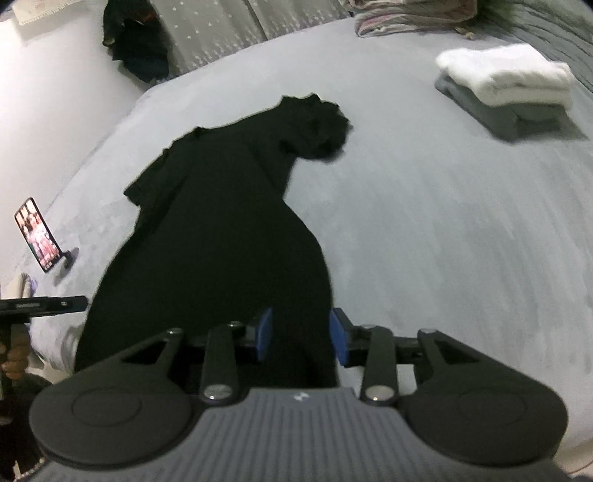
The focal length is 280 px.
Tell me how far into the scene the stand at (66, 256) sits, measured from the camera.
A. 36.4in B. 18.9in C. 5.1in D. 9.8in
B.

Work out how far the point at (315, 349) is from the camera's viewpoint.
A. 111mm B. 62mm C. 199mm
C.

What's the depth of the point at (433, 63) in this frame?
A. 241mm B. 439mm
B.

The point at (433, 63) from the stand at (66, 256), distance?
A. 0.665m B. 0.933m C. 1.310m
B.

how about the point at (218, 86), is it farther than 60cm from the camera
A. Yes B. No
A.

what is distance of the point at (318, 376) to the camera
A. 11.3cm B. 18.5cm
B.

